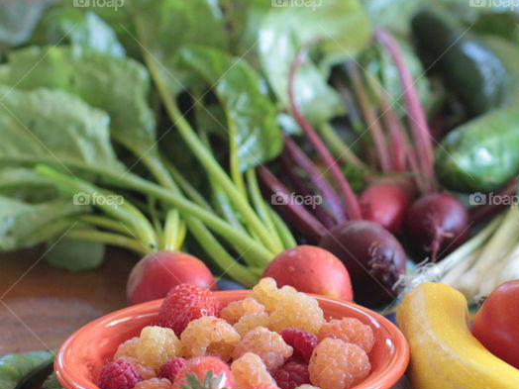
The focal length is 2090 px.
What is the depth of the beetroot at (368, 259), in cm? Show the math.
Edges: (339, 224), (390, 304)
Actual size: about 4.7 cm
Apparent size = sqrt((390 - 339)^2 + (304 - 224)^2) = 95 px
Depth = focal length * actual size / apparent size = 2090 * 4.7 / 95 = 103.4 cm
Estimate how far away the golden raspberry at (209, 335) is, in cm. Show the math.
Edges: (179, 338), (240, 338)
Actual size: about 2.6 cm
Apparent size = 240 - 179 = 61 px
Depth = focal length * actual size / apparent size = 2090 * 2.6 / 61 = 89.1 cm
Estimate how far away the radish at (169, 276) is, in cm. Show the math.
Edges: (125, 291), (212, 273)
Actual size: about 4.3 cm
Apparent size = sqrt((212 - 125)^2 + (291 - 273)^2) = 89 px
Depth = focal length * actual size / apparent size = 2090 * 4.3 / 89 = 101.0 cm
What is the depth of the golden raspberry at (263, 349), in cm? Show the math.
Edges: (240, 339), (291, 356)
Actual size: about 2.2 cm
Apparent size = sqrt((291 - 240)^2 + (356 - 339)^2) = 54 px
Depth = focal length * actual size / apparent size = 2090 * 2.2 / 54 = 85.1 cm
